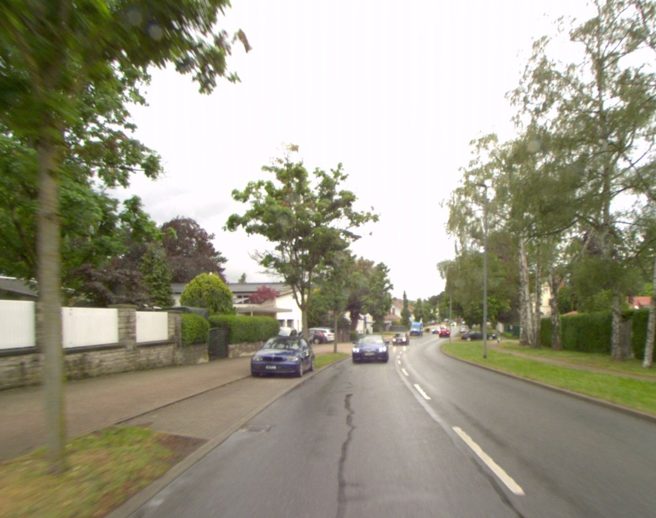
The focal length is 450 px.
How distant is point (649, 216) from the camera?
64.3ft

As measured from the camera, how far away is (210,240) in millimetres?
71202

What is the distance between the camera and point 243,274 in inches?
2925

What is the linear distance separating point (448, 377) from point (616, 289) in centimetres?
998

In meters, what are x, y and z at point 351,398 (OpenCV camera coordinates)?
(0.59, 3.45, 10.73)

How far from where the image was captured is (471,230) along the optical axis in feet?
131

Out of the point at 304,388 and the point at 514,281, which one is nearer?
the point at 304,388

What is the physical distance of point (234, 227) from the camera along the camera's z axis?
67.7ft

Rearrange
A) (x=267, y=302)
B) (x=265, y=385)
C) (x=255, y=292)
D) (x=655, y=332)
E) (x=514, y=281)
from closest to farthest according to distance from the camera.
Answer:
(x=265, y=385)
(x=655, y=332)
(x=514, y=281)
(x=267, y=302)
(x=255, y=292)

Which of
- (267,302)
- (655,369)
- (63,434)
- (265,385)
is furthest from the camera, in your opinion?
(267,302)

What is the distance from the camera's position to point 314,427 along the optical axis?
7.56 metres

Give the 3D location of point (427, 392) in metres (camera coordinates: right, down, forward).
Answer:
(2.62, 3.49, 11.28)

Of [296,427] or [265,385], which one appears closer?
[296,427]

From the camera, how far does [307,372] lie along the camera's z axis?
17661mm

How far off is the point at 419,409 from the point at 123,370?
9.60 meters

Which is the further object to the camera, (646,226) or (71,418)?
(646,226)

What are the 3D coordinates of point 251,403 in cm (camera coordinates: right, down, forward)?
(-176, 335, 1021)

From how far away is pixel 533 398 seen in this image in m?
10.1

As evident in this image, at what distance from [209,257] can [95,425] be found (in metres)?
62.0

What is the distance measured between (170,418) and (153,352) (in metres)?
8.11

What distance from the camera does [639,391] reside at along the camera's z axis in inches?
397

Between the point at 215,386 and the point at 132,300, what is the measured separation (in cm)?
645

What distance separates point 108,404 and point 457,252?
118 feet
